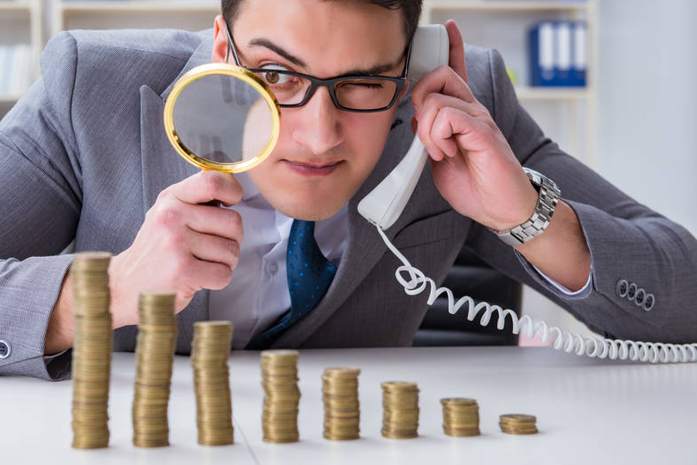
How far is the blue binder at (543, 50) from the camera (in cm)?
769.3
